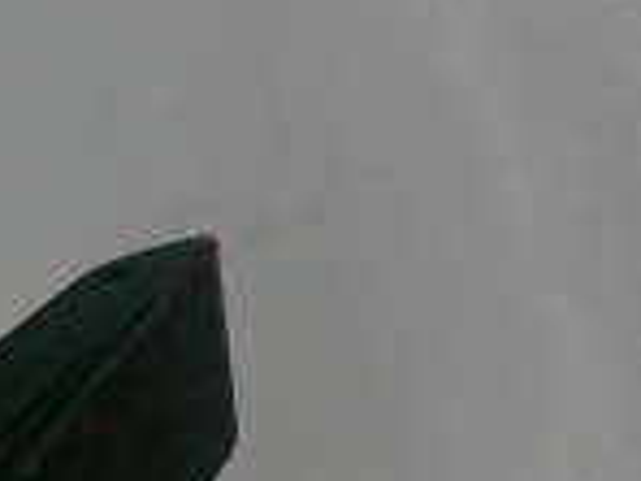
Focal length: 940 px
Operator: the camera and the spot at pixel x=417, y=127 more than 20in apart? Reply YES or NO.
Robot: NO
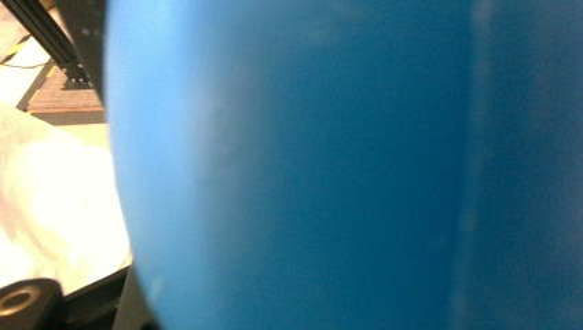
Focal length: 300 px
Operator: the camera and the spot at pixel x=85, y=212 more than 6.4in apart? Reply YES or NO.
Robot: YES
